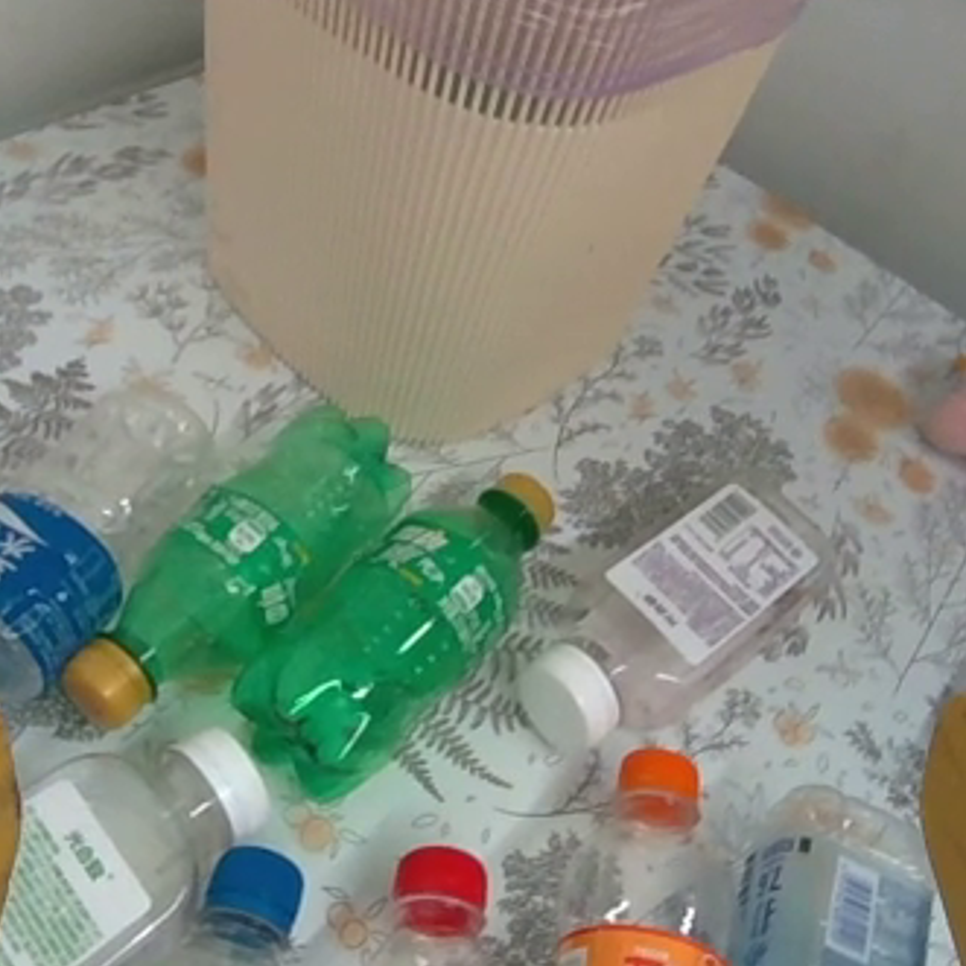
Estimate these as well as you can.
If a grasp were aimed at the exact centre of this view, on which side of the green bottle at (331,696) would the gripper close, right or left?
right
From the camera's view, is it false that the green bottle at (331,696) is to the left of the gripper?
no
